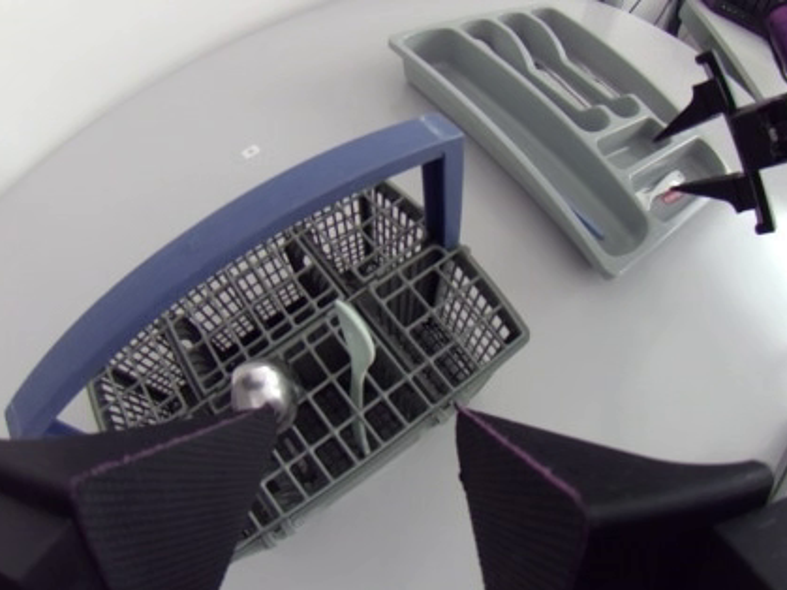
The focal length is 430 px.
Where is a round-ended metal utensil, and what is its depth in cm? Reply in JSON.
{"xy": [260, 388], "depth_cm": 17.3}
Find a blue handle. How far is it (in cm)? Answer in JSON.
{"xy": [241, 226], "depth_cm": 12.1}
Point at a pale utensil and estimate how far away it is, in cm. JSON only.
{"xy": [361, 346], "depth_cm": 18.0}
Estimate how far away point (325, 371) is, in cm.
20.4
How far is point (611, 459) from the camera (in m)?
0.057
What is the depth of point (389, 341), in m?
0.212
